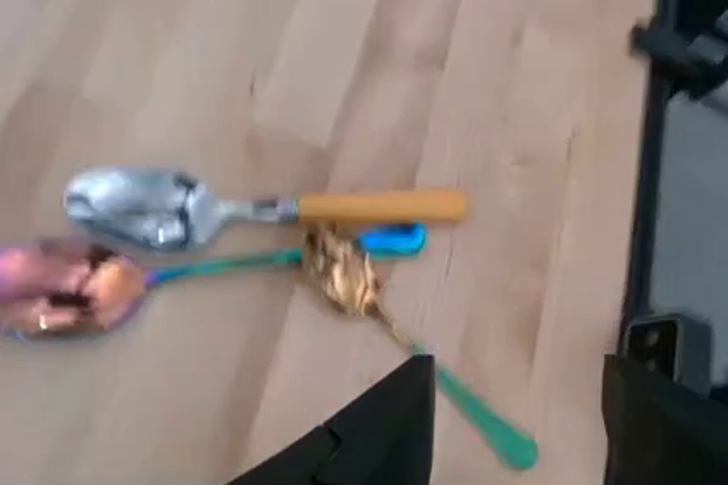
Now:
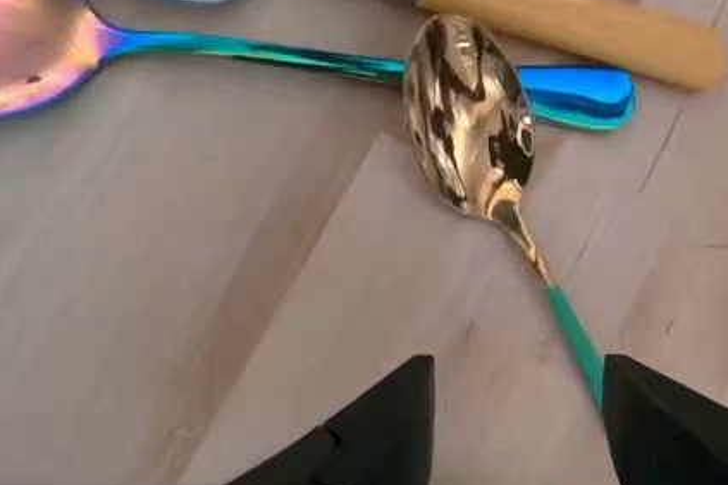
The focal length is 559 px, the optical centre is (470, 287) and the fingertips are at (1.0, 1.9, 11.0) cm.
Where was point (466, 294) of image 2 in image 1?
[364, 361]
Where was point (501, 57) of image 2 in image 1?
[348, 237]
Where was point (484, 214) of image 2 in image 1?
[359, 313]
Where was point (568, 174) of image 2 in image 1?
[401, 283]
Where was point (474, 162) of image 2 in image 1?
[347, 289]
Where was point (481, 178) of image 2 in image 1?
[352, 295]
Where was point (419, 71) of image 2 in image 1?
[309, 254]
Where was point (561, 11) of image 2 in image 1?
[375, 203]
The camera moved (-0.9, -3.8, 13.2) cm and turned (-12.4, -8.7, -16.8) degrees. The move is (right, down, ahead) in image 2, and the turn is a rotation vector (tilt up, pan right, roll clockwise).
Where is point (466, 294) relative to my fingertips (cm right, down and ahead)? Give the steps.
Match in image 1: (364, 361)
Lens distortion: small
Corrected for the turn = (364, 361) rotated by (12.4, 8.7, 16.8) degrees = (450, 220)
Disparity in y = 220 - 294 = -74 px
Pixels from centre = 220 - 287 = -67 px
Depth = (focal length * move down - pixels from centre * move ahead) / disparity = (559 * (-3.8) - (-67) * 13.2) / (-74) = (-2124.2 - (-884.4)) / (-74) = -1239.8 / (-74) = 16.8 cm
Right of the camera = (x - centre x) * depth / focal length = (466 - 470) * 16.8 / 559 = -0.1 cm
Down from the camera = (y - centre y) * depth / focal length = (294 - 287) * 16.8 / 559 = 0.2 cm
Offset = (right, down, depth) - fingertips = (-0.1, 0.2, 16.8) - (1.0, 1.9, 11.0) = (-1.1, -1.7, 5.8) cm
Would closing now pinch that exact spot? no
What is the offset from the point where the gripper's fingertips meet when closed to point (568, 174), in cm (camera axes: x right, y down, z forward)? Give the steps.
Match in image 1: (401, 283)
Lens distortion: small
Corrected for the turn = (401, 283) rotated by (12.4, 8.7, 16.8) degrees = (507, 154)
Disparity in x = 507 - 568 = -61 px
Pixels from centre = 507 - 470 = 37 px
Depth = (focal length * move right - pixels from centre * move ahead) / disparity = (559 * (-0.9) - 37 * 13.2) / (-61) = (-503.1 - 488.4) / (-61) = -991.5 / (-61) = 16.3 cm
Right of the camera = (x - centre x) * depth / focal length = (568 - 470) * 16.3 / 559 = 2.9 cm
Down from the camera = (y - centre y) * depth / focal length = (174 - 287) * 16.3 / 559 = -3.3 cm
Offset = (right, down, depth) - fingertips = (2.9, -3.3, 16.3) - (1.0, 1.9, 11.0) = (1.9, -5.2, 5.3) cm
Would closing now pinch that exact spot? no
